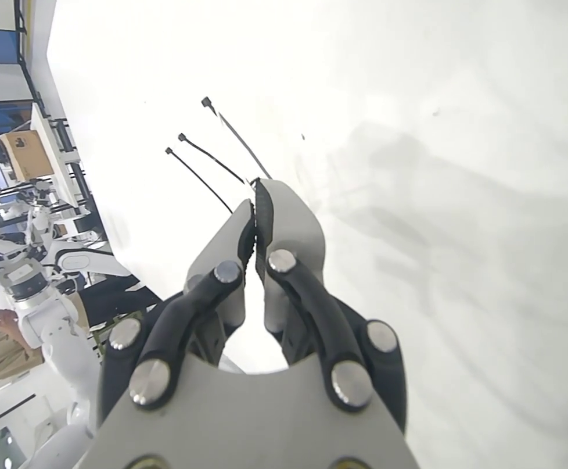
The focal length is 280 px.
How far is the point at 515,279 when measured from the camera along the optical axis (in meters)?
0.118

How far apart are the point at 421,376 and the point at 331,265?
0.078m

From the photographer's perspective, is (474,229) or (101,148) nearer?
(474,229)

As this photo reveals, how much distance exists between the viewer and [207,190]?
0.858 feet

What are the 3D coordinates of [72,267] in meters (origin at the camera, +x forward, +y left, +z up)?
(1.589, 1.365, -0.208)

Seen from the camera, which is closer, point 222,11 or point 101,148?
point 222,11

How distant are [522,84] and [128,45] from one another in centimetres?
34.7

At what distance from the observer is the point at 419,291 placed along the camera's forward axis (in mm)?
149

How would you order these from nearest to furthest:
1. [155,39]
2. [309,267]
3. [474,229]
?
[309,267] → [474,229] → [155,39]

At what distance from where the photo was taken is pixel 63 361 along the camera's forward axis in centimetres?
58.0

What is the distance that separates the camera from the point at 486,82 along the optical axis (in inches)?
3.81

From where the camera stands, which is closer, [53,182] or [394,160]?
[394,160]

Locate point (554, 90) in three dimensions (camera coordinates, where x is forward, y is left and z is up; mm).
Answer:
(88, -87, 47)

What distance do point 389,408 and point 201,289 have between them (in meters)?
0.055

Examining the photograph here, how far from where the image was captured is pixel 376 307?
172 mm

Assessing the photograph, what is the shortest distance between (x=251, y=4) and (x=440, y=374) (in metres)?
0.240

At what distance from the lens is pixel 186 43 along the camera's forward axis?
0.194m

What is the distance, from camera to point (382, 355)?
71mm

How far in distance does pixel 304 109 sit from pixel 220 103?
84 mm

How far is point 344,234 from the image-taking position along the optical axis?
6.60 inches

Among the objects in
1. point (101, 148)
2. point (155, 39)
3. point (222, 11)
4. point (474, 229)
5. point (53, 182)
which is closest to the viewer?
point (474, 229)

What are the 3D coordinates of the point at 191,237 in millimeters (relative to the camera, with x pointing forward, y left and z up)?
(331, 118, -2)

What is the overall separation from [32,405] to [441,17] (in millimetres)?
6580
